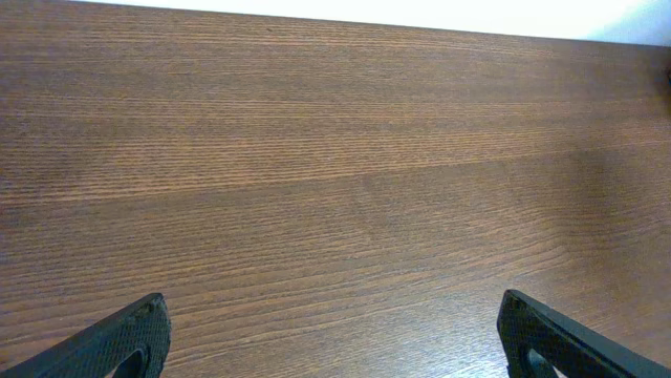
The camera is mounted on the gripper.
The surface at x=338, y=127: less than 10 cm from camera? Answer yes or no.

no

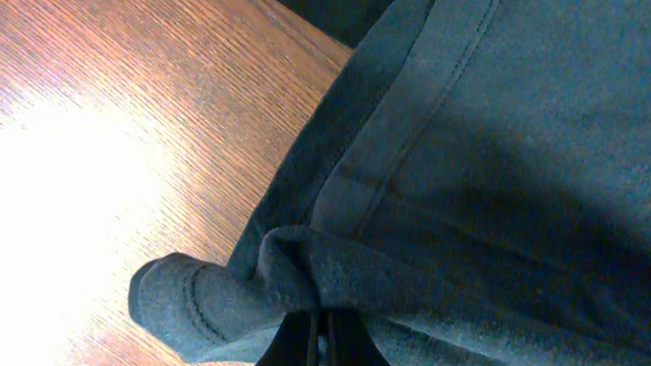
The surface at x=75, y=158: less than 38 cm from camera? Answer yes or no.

yes

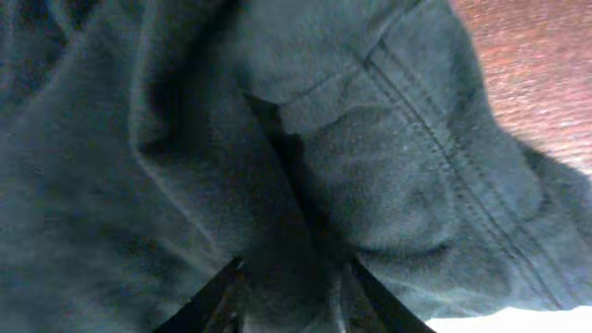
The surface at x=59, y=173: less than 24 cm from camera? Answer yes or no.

yes

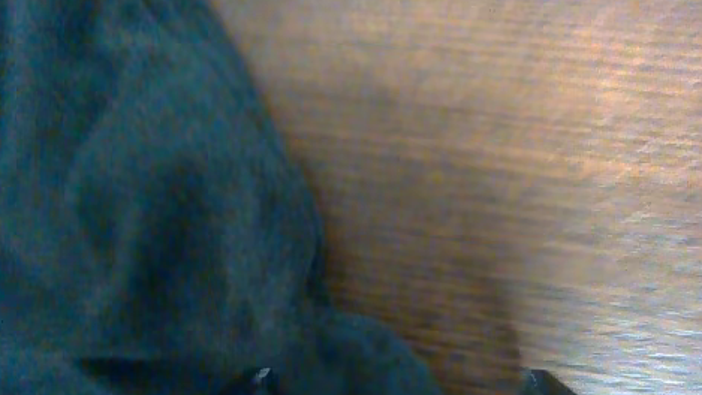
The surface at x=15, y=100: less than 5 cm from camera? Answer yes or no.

no

